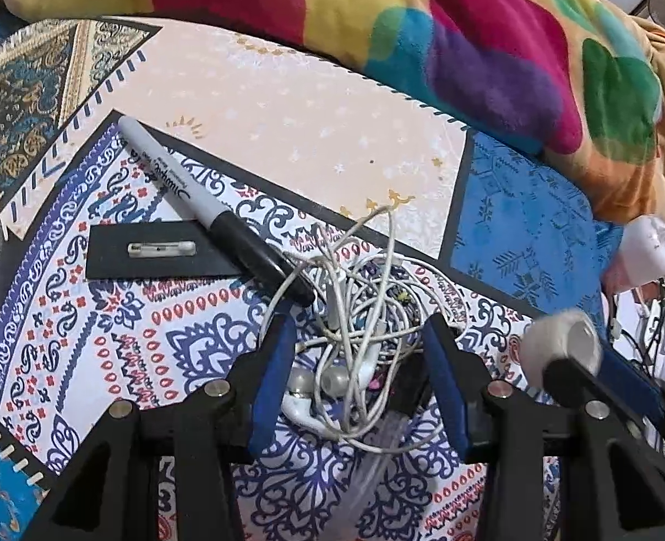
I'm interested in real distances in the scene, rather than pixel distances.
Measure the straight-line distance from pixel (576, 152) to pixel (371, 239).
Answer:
In the real scene, pixel (576, 152) and pixel (371, 239) are separated by 22.0 centimetres, point to point.
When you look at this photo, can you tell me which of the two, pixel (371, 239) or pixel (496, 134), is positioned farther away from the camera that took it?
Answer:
When pixel (371, 239) and pixel (496, 134) are compared by camera distance, the farther is pixel (496, 134).
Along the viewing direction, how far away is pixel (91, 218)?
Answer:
Pixel (91, 218) has a depth from the camera of 12.8 centimetres.
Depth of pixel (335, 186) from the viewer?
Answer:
Along the camera's viewing axis, pixel (335, 186) is 16.1 centimetres out.
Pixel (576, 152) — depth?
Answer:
Seen from the camera, pixel (576, 152) lies at a depth of 22.3 centimetres.
